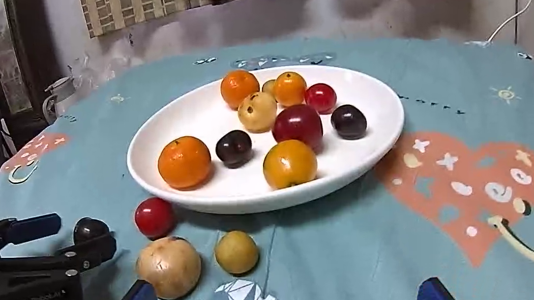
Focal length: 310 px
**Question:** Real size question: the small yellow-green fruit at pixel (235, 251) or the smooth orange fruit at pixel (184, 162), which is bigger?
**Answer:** the smooth orange fruit

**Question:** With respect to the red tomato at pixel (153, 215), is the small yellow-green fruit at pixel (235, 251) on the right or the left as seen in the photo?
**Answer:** right

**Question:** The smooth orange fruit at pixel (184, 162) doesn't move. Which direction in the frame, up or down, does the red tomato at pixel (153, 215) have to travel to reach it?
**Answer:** up

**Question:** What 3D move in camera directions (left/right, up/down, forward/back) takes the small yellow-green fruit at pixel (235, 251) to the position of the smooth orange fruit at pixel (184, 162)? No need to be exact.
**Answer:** 50 mm left, 58 mm up, 55 mm forward

